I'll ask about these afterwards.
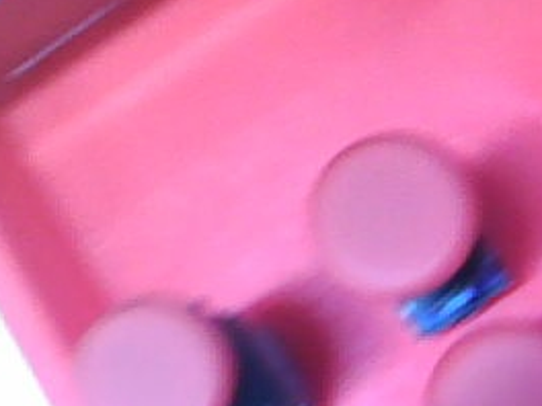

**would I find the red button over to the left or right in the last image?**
Right.

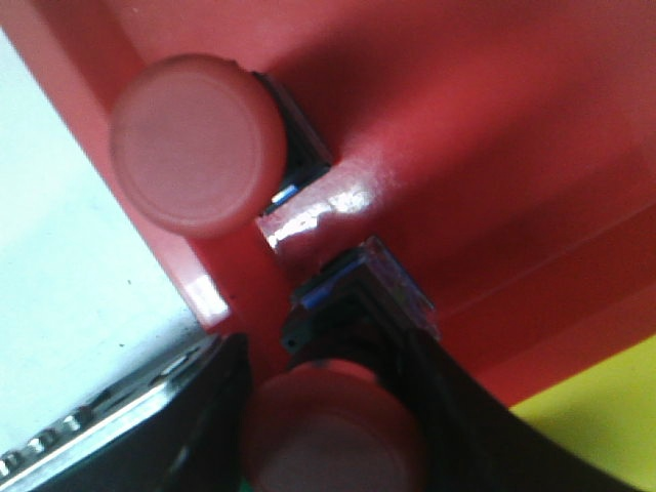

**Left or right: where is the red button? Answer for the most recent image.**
Left.

